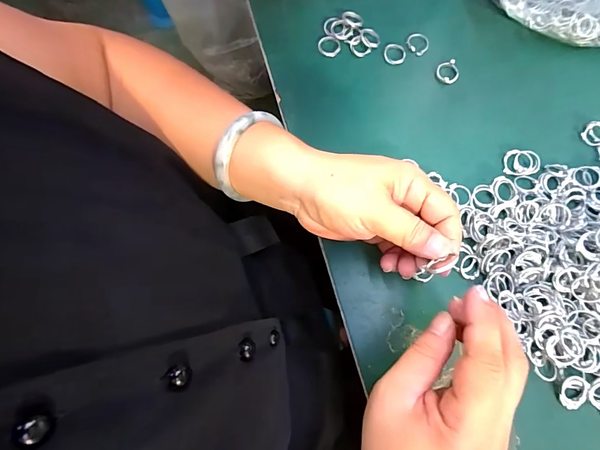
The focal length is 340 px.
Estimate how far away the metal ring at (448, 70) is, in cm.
32.8
